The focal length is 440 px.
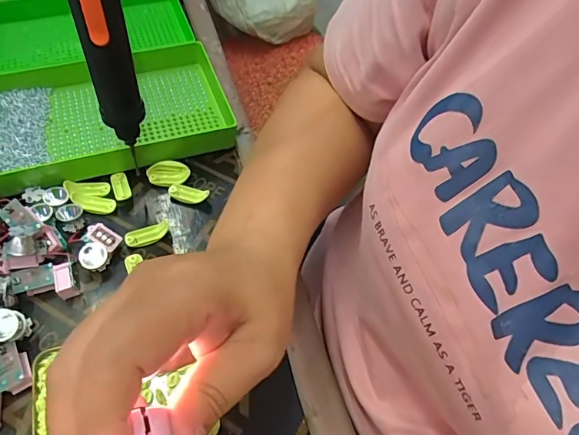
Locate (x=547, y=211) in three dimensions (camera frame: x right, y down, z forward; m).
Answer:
(0.110, -0.003, 0.199)

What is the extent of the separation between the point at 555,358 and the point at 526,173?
0.081 meters

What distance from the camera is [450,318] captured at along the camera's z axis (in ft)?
0.761

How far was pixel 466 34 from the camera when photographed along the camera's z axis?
22.5cm

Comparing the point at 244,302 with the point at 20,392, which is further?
the point at 20,392

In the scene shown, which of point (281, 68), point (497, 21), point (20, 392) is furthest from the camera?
point (281, 68)

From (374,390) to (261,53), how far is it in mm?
847

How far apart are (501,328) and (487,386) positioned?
30 mm

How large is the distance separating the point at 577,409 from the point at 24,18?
0.667 m

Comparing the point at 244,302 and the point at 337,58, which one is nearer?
the point at 244,302

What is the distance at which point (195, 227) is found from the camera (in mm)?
416

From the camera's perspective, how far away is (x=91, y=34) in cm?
27.2

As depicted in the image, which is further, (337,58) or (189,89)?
(189,89)

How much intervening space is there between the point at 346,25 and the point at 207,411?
285mm

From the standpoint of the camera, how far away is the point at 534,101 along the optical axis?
208 mm

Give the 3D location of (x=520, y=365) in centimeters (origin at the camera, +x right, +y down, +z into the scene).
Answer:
(10.2, 6.6, 20.4)

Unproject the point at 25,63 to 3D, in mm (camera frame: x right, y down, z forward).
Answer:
(-309, -180, 495)

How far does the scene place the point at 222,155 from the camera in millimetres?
466

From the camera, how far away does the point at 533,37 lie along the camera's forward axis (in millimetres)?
208

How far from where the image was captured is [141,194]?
427 millimetres

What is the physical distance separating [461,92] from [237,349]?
168 mm

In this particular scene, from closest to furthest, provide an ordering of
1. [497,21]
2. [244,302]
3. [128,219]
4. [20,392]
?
[244,302] < [497,21] < [20,392] < [128,219]

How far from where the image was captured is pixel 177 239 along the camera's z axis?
1.333 ft
